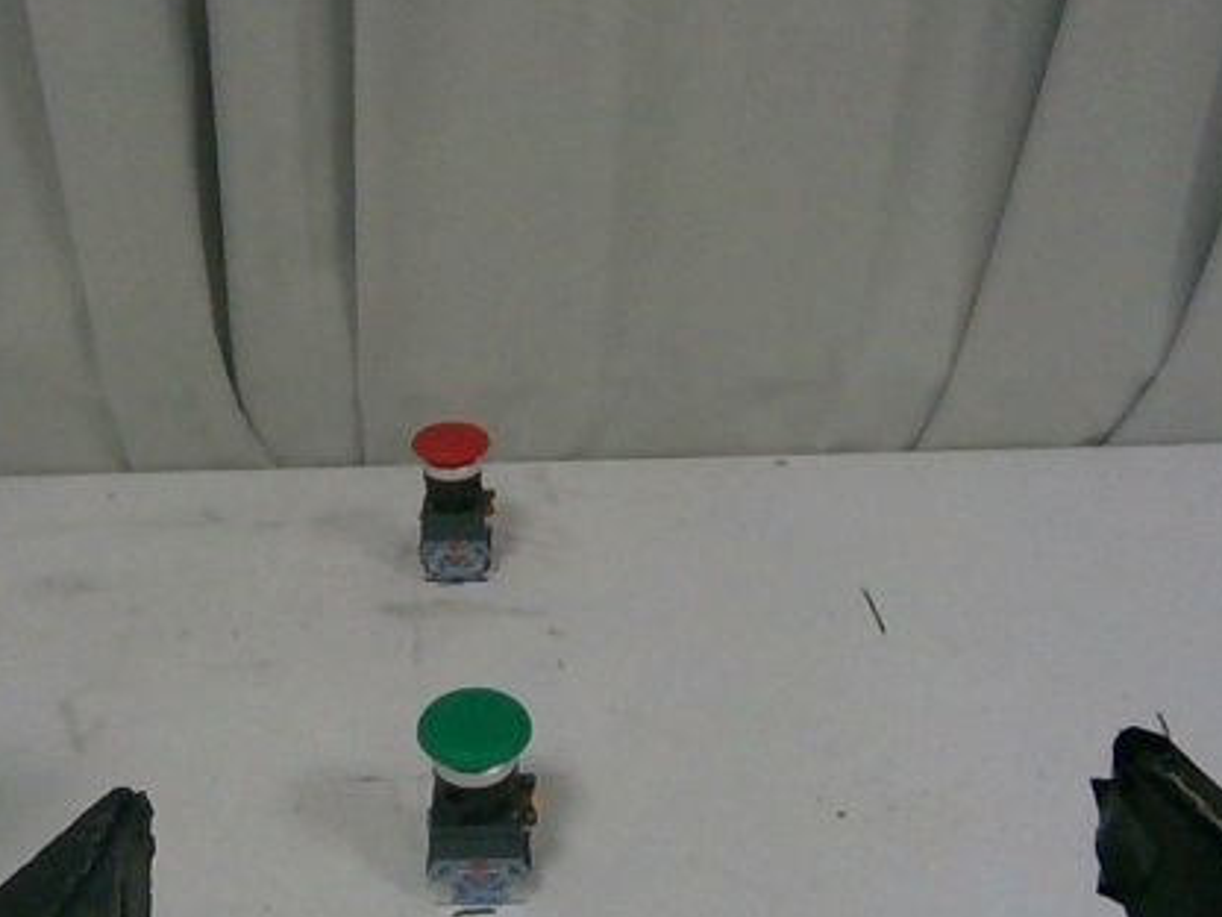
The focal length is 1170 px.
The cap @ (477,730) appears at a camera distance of 38.8 cm.
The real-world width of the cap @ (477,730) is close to 3.7 cm.
